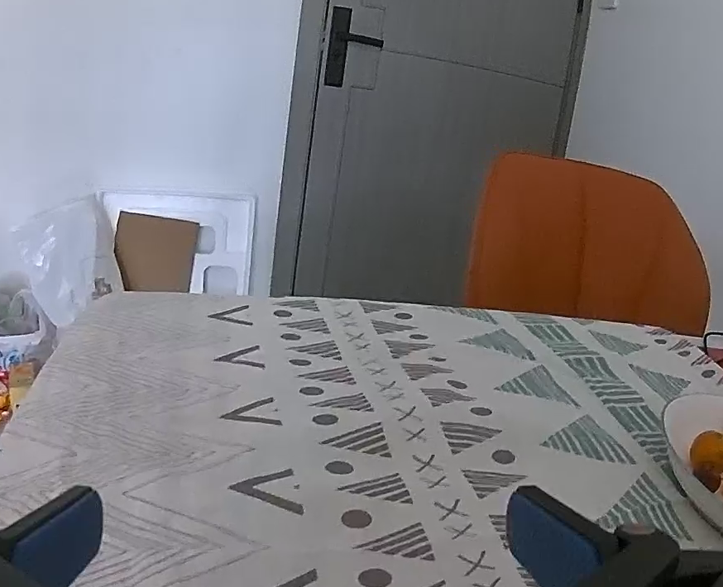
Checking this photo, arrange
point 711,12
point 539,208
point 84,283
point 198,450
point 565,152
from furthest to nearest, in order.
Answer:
point 565,152 → point 84,283 → point 711,12 → point 539,208 → point 198,450

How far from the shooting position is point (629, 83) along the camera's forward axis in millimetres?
1566

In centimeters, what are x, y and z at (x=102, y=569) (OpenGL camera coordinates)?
(-13.2, -14.1, -27.3)

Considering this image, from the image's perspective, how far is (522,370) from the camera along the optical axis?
0.56 meters

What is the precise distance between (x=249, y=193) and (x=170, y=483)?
151.4 cm

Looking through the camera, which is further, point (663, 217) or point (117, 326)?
point (663, 217)

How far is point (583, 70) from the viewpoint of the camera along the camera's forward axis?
1.80 metres

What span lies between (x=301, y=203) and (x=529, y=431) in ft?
4.74

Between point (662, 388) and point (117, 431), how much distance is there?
1.682 feet

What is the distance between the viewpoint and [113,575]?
0.27m

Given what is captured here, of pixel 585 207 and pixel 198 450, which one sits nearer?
pixel 198 450

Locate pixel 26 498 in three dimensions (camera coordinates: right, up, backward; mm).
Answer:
(-194, -117, -305)

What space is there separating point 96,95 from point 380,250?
0.98m

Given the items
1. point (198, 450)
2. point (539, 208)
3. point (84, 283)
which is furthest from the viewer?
point (84, 283)

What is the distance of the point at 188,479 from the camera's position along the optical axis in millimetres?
352

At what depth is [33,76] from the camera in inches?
59.82

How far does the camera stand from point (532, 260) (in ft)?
3.00

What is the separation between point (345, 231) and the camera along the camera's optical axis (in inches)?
73.87

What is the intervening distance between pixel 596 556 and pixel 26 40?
1875 millimetres

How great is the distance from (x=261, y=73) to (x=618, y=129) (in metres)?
1.03

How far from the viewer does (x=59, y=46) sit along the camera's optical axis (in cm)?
150.7

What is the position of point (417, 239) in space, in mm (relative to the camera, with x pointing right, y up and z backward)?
(176, 171, -1929)

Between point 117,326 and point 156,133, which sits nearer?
point 117,326
